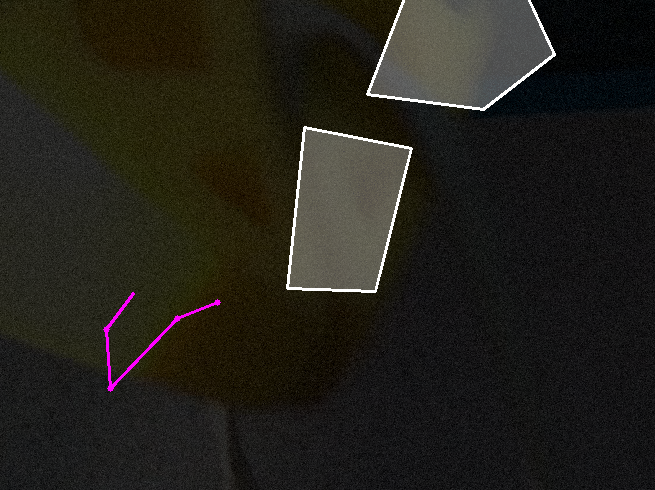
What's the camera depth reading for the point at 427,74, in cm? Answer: 8.3
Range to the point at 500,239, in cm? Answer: 45.1
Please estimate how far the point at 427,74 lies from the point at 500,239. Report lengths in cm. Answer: 37.7
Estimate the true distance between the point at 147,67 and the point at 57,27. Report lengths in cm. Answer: 1.2
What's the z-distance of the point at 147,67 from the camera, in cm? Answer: 7.8
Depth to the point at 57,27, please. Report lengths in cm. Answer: 6.7
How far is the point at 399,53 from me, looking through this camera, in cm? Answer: 8.5
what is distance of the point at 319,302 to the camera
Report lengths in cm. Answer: 7.0
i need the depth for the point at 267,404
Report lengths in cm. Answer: 7.5
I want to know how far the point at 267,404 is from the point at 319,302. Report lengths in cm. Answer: 1.0
